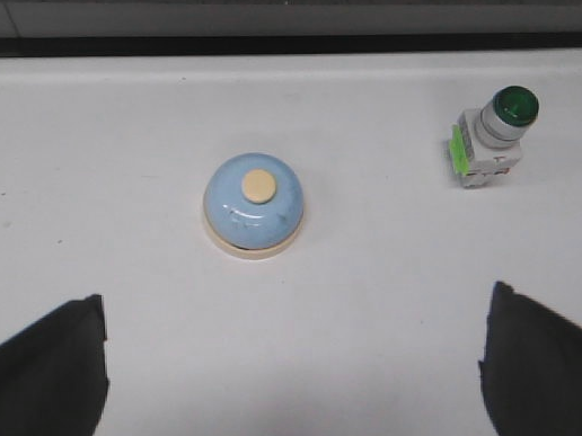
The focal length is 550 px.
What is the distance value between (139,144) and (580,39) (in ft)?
1.055

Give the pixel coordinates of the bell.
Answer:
[255, 206]

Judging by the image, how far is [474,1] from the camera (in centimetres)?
33.8

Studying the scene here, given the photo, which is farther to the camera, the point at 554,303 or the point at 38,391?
the point at 554,303

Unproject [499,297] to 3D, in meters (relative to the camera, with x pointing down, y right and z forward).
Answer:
(0.016, 0.041, 0.111)

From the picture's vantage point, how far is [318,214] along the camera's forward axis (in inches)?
13.38

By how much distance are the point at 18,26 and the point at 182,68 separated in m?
0.095

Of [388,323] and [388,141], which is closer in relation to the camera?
[388,323]

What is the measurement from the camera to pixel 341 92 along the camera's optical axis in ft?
1.219

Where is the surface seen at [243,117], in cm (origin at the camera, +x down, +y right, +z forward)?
(-6.4, -3.1, 35.5)

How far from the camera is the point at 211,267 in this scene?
31.8cm

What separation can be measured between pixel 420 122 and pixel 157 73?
6.89 inches

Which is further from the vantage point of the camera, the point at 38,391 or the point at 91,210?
the point at 91,210

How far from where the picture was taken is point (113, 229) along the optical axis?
31.6 cm

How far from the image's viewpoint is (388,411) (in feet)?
1.008

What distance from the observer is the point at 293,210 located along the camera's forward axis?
0.303m

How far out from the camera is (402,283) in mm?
333
